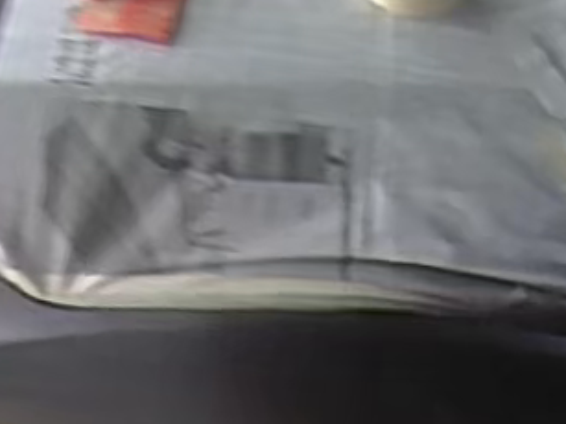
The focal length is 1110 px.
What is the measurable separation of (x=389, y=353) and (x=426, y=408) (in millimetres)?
61

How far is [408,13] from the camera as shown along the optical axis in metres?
0.88

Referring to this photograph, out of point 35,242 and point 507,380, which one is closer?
point 35,242

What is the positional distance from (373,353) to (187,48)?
0.34 m

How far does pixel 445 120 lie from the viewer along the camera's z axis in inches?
32.76

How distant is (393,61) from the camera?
85.3cm

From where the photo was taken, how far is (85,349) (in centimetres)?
103.0

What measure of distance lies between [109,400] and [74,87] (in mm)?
356

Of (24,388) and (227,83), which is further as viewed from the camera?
(24,388)

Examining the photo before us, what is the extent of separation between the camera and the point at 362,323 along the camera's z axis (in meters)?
1.02

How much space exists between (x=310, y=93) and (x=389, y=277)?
0.501 feet

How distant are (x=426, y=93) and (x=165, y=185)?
208 mm

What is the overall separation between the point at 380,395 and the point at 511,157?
30.3 cm

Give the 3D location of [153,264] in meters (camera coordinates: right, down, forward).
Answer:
(-0.093, 0.038, 0.807)

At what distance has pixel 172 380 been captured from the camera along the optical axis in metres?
1.04

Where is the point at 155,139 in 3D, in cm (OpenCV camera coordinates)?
(-9.3, -5.3, 82.3)

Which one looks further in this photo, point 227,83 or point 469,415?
point 469,415

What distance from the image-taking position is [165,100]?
0.82m

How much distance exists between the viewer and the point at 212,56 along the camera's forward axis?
0.84 metres

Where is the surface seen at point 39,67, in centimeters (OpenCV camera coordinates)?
(-17.5, -10.4, 81.8)

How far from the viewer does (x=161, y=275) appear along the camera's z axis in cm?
80.4
